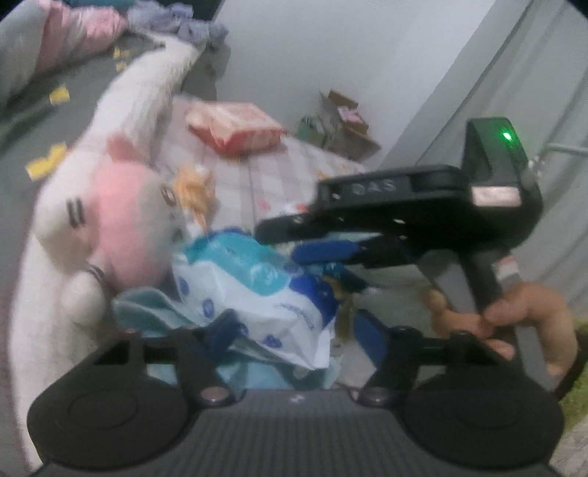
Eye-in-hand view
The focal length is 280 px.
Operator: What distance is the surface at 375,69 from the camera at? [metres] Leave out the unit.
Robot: 1.710
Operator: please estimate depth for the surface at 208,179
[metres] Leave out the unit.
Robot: 0.286
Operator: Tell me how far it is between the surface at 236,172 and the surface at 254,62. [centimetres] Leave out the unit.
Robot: 165.6
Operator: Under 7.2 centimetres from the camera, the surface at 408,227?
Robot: no
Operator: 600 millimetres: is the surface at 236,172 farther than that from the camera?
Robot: no
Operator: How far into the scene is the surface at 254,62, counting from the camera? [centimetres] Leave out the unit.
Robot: 154.3
